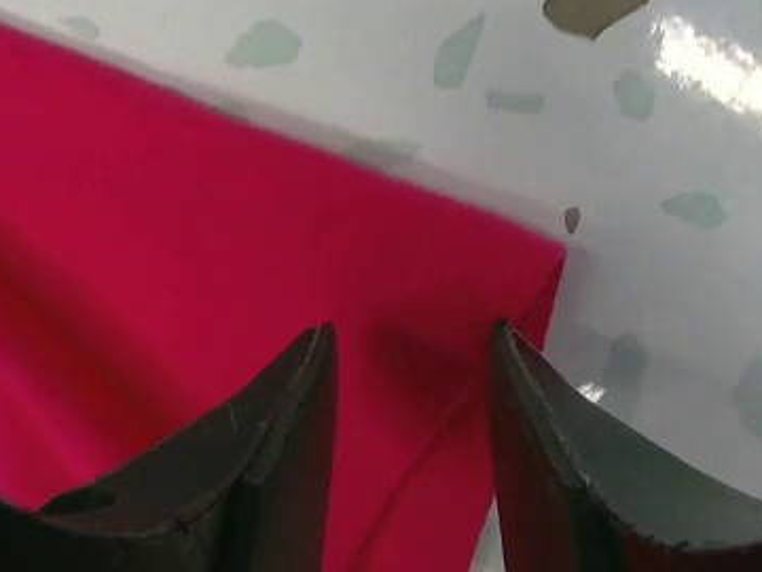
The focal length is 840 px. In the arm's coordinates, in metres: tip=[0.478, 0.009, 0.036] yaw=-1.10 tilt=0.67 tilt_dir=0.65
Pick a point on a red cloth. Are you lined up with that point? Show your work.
Red cloth: pixel (7, 259)
Spot straight below the gripper: (422, 317)
Gap right in the image ≈ -0.090 m
Gap up in the image ≈ 0.008 m
Image right, in the arm's axes = (cos(yaw), sin(yaw)) = (cos(-1.10), sin(-1.10)) = (0.454, -0.891)
Image up, in the arm's axes = (-sin(yaw), cos(yaw)) = (0.891, 0.454)
Move = gap right × image right + gap up × image up = -0.090 × (0.454, -0.891) + 0.008 × (0.891, 0.454) = (-0.034, 0.084) m
New position = tip + move = (0.478, 0.009) + (-0.034, 0.084) = (0.444, 0.093) m
Distance to move = √((-0.034)² + 0.084²) = 0.091 m
Lined up (within 0.02 m)? 0.091 ≥ 0.02, so no
